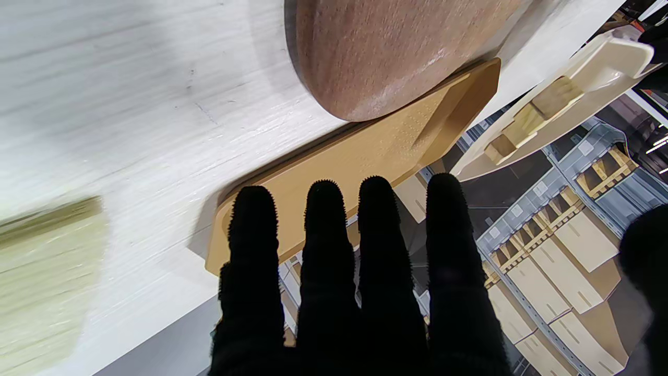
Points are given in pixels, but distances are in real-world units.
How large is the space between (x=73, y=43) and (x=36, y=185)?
6.7 cm

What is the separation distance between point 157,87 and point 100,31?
2.8 cm

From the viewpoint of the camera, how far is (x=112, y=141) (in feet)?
0.407

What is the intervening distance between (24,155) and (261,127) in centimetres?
10.3

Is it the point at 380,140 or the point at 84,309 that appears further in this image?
the point at 380,140

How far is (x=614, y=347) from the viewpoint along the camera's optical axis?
1.558 feet

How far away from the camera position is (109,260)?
0.185 metres

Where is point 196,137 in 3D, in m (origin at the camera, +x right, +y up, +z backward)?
(-0.076, 0.026, -0.151)

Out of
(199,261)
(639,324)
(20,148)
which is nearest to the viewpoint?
(20,148)

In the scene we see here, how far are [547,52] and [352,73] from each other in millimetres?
419

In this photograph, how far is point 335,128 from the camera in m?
0.229

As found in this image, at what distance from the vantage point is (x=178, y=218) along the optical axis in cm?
19.5

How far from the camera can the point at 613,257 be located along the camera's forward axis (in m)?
0.495

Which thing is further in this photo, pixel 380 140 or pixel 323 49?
pixel 380 140

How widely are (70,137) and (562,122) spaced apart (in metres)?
0.468

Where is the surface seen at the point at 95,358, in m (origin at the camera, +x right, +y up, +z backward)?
(-0.252, -0.176, -0.288)

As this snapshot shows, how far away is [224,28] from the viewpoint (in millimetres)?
115

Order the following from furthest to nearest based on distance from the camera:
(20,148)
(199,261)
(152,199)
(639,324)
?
(639,324)
(199,261)
(152,199)
(20,148)

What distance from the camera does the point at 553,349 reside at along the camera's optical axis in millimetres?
507

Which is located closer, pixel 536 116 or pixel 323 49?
pixel 323 49

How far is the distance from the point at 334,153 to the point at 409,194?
1.359 feet

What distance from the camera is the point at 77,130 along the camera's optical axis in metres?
0.111

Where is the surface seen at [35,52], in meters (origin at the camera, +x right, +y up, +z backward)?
(-0.094, 0.041, -0.086)
